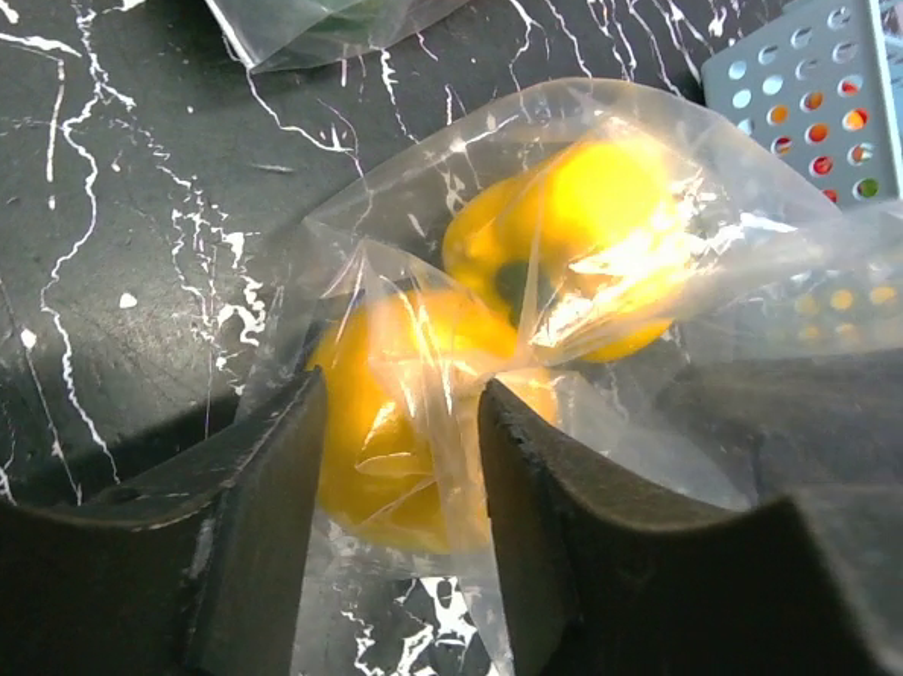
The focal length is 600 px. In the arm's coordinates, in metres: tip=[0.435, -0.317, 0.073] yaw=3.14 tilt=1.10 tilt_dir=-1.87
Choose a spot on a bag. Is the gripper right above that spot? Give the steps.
Bag: pixel (292, 6)
Going straight down, the gripper lands at: (398, 391)
Gap right in the picture ~ -0.029 m
Gap up in the picture ~ 0.100 m
Picture right, in the arm's axes = (cos(yaw), sin(yaw)) = (cos(3.14), sin(3.14)) = (-1.000, 0.002)
Picture up, in the arm's axes = (-sin(yaw), cos(yaw)) = (-0.002, -1.000)
Move = gap right * picture right + gap up * picture up = -0.029 * (-1.000, 0.002) + 0.100 * (-0.002, -1.000) = (0.029, -0.100) m
New position = tip + move = (0.435, -0.317) + (0.029, -0.100) = (0.464, -0.417) m
Length of the move = sqrt(0.029**2 + (-0.100)**2) = 0.104 m
Lined up (within 0.02 m)? 0.104 >= 0.02, so no
